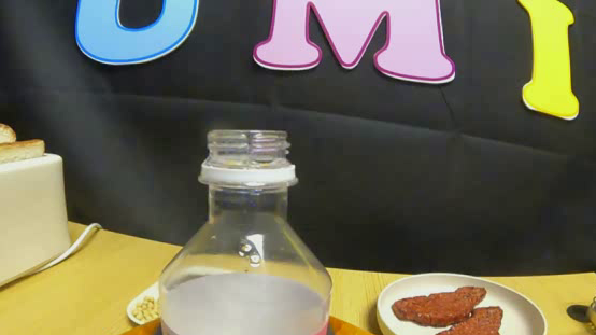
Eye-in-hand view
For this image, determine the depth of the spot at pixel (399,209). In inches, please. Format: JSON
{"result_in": 23.0}
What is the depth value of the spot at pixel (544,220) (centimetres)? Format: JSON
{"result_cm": 56.9}
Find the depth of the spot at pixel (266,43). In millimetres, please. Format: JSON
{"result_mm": 566}
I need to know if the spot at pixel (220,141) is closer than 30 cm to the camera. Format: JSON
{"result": true}
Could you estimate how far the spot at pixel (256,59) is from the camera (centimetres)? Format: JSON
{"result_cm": 57.0}
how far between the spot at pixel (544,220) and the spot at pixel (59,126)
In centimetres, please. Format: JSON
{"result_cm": 101.3}
